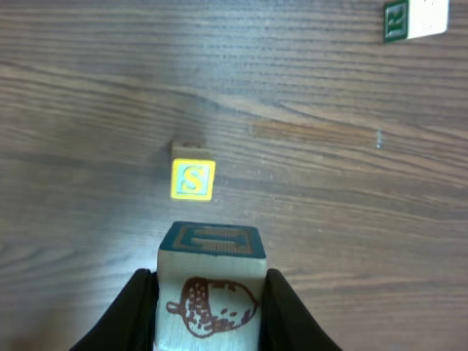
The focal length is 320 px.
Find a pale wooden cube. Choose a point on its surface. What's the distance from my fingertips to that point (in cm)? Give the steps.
Where the fingertips would meet: pixel (195, 288), depth ≈ 9.5 cm
Pale wooden cube: pixel (212, 261), depth ≈ 8.5 cm
Ahead = object depth − fingertip depth = 8.5 − 9.5 = -1.0 cm
Right of the fingertips ≈ 0.4 cm
Down from the fingertips ≈ -1.1 cm
Straight-line distance = √(ahead² + right² + down²) = √((-1.0)² + 0.4² + (-1.1)²) = 1.5 cm
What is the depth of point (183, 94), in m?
0.27
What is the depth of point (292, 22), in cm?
26.0
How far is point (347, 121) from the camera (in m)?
0.29
